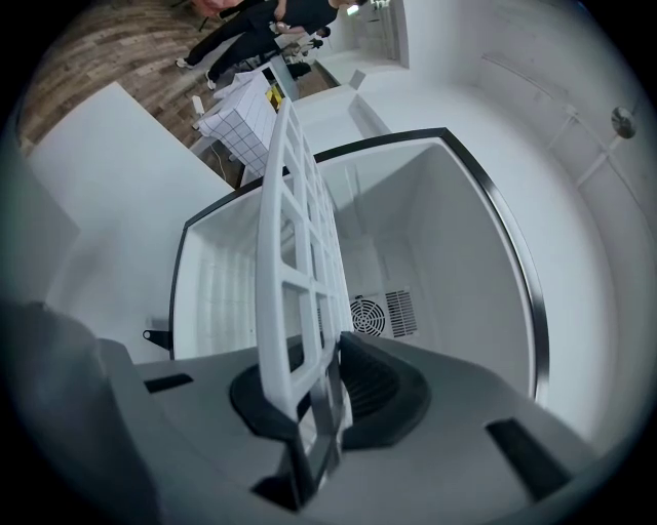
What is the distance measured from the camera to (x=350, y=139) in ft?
3.727

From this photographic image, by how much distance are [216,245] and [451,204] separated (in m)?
0.393

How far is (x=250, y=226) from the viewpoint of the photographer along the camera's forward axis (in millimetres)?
244

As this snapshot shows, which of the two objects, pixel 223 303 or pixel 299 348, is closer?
pixel 299 348

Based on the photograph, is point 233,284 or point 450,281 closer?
point 450,281

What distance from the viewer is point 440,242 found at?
199 mm

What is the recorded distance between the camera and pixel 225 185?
1.289ft

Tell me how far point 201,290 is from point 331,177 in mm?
284

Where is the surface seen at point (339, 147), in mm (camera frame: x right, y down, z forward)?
(7, -136, 168)

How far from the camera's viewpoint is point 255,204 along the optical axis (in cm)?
20.3

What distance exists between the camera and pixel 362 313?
0.292 meters

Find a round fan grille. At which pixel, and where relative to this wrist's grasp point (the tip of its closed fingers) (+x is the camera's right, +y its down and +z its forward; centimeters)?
(368, 316), offset (7.5, 6.4, 18.1)

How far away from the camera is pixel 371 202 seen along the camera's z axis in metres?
0.234

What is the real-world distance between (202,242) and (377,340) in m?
0.322

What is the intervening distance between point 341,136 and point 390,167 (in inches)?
54.61

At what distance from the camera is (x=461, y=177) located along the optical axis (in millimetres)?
123

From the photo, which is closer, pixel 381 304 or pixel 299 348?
pixel 299 348

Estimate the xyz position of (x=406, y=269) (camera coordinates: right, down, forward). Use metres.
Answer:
(0.150, 0.026, 0.303)
